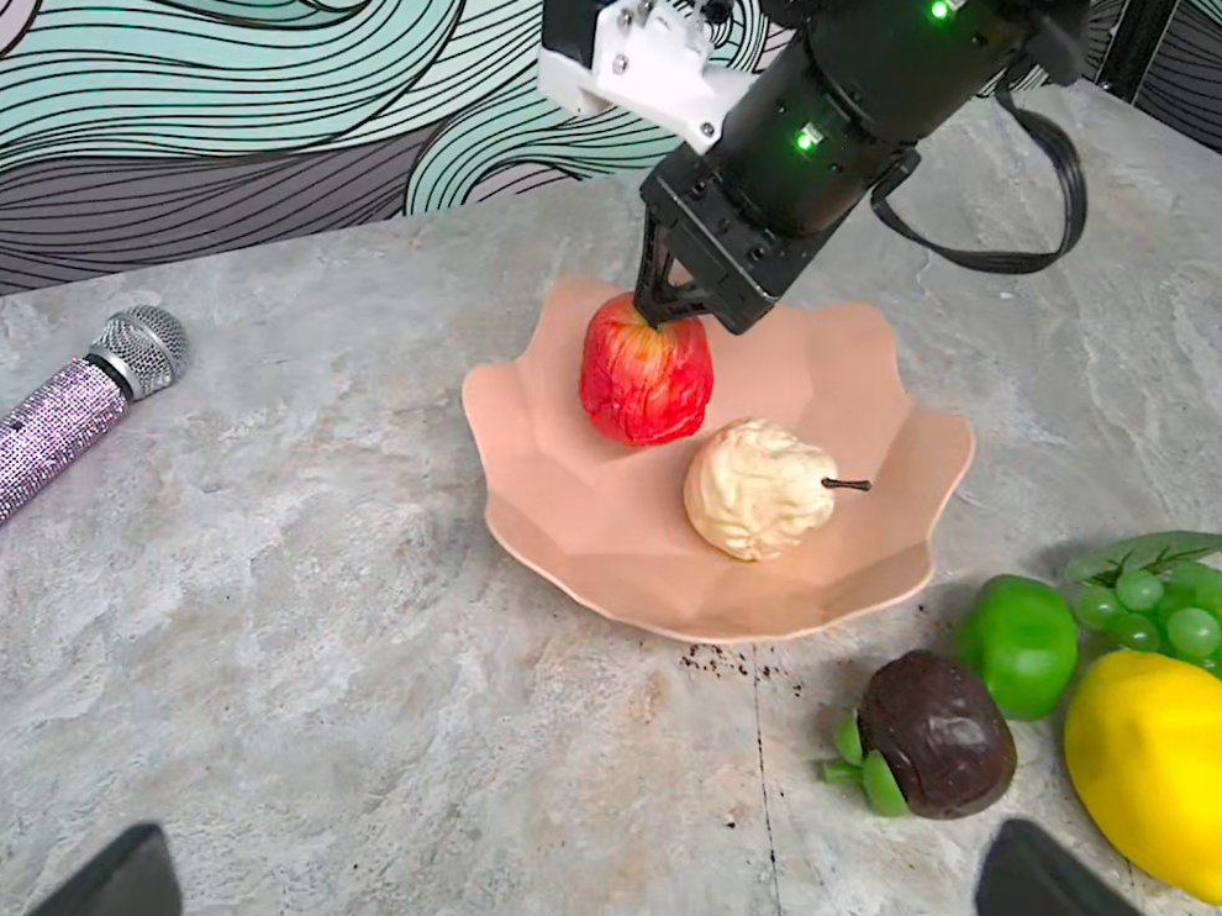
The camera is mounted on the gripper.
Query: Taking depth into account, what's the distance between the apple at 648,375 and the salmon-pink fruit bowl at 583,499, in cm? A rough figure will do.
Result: Best guess: 8 centimeters.
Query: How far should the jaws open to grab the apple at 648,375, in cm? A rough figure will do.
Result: Around 7 centimeters, I'd say.
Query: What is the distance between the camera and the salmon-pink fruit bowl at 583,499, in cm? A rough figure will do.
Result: About 45 centimeters.
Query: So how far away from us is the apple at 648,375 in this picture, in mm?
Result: It's about 406 millimeters away.
